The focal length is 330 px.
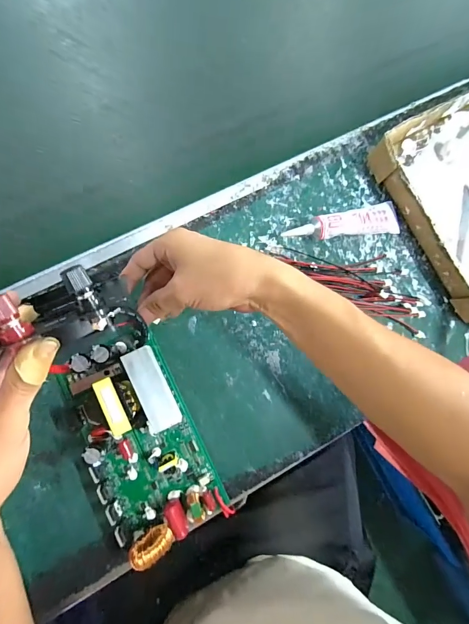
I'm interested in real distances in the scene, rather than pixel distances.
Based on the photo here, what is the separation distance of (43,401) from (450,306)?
1.442ft

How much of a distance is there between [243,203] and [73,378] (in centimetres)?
24.8

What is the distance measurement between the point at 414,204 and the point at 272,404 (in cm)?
26.1

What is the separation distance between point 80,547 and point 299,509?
336mm

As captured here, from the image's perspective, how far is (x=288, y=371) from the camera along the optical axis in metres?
0.346

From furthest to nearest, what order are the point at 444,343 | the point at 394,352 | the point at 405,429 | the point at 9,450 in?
the point at 444,343 → the point at 405,429 → the point at 394,352 → the point at 9,450

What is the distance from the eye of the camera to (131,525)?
30.6 cm

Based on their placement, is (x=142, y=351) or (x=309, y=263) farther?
(x=309, y=263)

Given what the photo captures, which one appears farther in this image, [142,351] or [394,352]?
[142,351]

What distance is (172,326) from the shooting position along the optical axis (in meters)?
0.336

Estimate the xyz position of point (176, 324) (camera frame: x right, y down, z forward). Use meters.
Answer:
(-0.058, 0.013, 0.336)

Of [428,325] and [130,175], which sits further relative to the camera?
[130,175]

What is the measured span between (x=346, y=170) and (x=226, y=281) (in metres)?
0.235

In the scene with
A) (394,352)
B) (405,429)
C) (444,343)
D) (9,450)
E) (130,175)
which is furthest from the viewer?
(130,175)

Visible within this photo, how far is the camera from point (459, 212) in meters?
0.393

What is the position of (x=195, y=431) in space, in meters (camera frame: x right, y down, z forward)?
(-0.038, 0.116, 0.324)

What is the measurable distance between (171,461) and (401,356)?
0.219 m

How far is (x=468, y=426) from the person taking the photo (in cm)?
23.4

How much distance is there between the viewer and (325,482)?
527 mm

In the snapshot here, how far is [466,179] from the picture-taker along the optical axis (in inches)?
15.62

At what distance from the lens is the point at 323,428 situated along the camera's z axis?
34.5cm

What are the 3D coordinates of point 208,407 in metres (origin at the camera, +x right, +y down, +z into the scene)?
(-0.025, 0.095, 0.331)

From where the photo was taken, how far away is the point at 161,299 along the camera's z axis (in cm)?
27.9
